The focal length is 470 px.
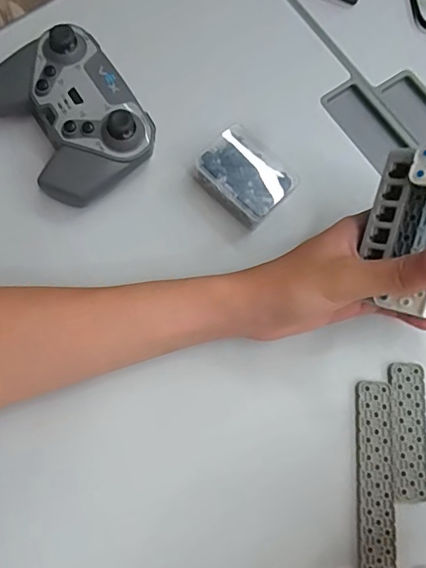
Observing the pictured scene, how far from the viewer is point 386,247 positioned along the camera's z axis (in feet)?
1.042

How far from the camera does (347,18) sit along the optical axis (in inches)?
18.42

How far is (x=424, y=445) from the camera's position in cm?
37.9

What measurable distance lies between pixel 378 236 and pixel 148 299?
15.5cm

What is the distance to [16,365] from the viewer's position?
303mm

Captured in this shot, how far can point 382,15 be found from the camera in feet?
1.530

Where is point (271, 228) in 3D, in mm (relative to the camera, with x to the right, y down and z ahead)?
(42, -46, 411)

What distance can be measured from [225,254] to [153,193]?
8.0cm

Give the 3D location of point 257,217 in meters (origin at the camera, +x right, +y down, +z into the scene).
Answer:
(0.029, -0.052, 0.387)

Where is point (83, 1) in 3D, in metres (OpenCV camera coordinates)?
(-0.130, -0.270, 0.437)

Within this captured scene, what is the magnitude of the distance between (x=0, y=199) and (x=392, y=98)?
36.3cm

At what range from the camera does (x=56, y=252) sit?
376mm

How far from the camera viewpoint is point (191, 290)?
1.068 feet

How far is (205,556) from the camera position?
13.70 inches

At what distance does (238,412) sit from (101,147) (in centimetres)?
23.0

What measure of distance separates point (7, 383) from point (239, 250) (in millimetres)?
210

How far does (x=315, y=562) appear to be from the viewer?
1.153 feet

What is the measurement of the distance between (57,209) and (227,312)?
172mm
